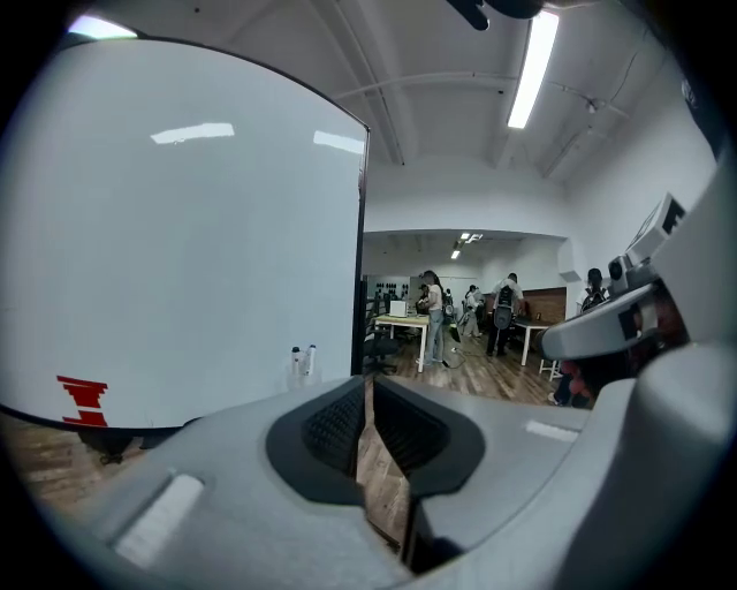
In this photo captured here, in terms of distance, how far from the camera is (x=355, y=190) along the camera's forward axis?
18.92 inches

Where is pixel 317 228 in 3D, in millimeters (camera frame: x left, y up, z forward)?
(126, 152, 398)

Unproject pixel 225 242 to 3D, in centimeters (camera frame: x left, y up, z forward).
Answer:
(26.3, 8.9, 25.7)

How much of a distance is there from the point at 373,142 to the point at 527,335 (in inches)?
166.00

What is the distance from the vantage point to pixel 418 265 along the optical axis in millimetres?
4320

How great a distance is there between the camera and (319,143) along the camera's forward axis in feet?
1.24

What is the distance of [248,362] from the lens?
28.9 cm

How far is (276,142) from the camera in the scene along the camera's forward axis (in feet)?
0.98

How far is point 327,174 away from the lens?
1.333ft

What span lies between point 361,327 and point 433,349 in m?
2.69

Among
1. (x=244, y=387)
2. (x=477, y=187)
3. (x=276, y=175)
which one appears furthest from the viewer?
(x=477, y=187)

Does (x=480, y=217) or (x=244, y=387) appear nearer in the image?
(x=244, y=387)

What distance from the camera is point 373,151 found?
2474 mm

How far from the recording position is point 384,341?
2.26 metres

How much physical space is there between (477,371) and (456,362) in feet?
1.43

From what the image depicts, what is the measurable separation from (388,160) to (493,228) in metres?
2.07

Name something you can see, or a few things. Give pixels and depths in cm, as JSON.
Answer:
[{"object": "cup", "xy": [302, 363], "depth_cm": 37.2}]

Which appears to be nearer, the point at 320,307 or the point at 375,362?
the point at 320,307
